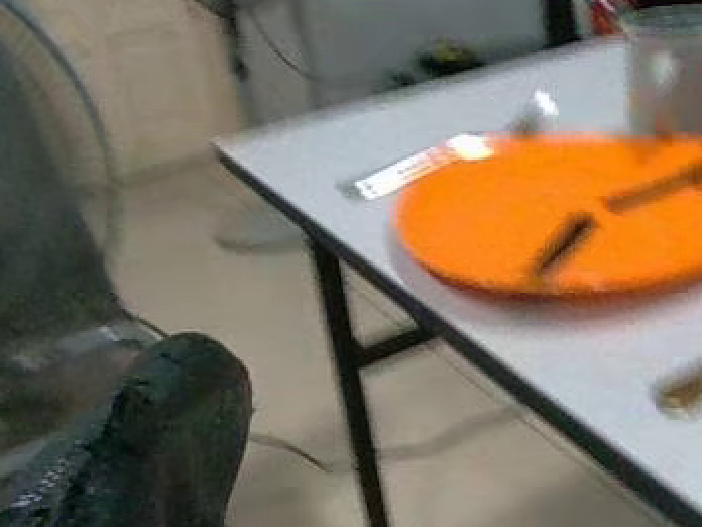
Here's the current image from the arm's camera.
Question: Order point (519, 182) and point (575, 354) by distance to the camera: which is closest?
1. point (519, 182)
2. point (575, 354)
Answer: 2

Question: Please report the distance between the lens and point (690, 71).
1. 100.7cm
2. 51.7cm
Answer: 2

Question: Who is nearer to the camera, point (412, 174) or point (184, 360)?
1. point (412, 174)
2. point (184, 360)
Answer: 2

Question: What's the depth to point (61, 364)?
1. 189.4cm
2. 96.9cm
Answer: 2

